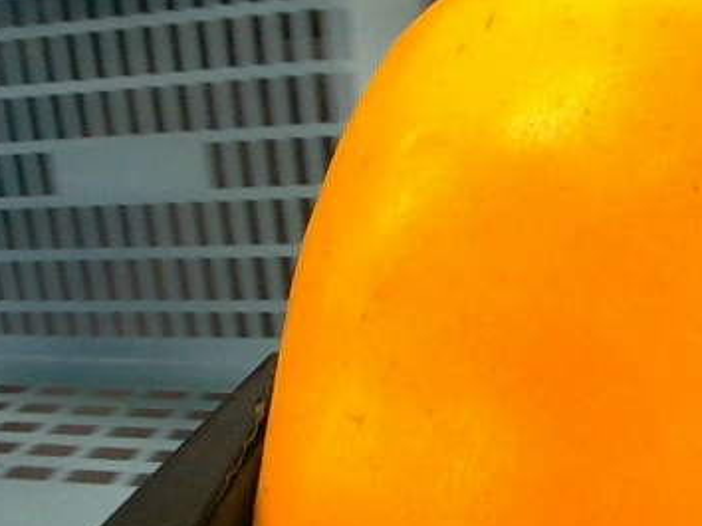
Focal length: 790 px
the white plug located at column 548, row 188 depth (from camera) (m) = not visible
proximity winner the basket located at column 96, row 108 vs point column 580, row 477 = point column 580, row 477
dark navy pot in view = no
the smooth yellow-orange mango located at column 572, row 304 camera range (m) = 0.06
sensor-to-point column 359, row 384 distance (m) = 0.07
